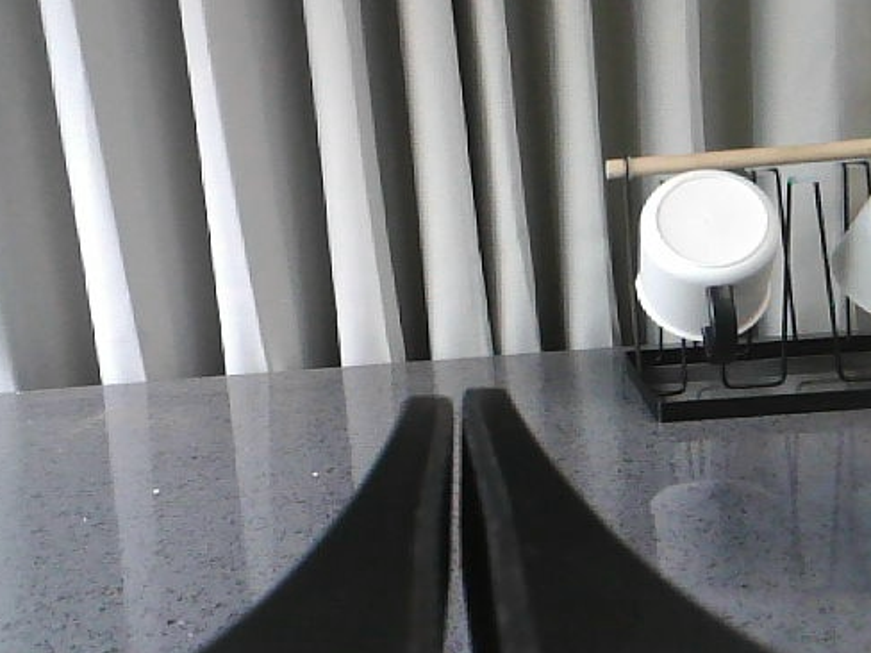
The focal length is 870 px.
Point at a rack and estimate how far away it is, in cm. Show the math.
Location: (788, 373)
Edges: (780, 149), (804, 412)
Size in pixels = √((804 − 780)² + (412 − 149)²) = 264 px
Physical size ≈ 18.7 cm
Depth = focal length × physical size / size in pixels = 870 × 18.7 / 264 = 61.6 cm
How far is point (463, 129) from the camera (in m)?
0.78
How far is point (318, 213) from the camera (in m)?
0.82
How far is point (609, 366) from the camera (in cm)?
73.9
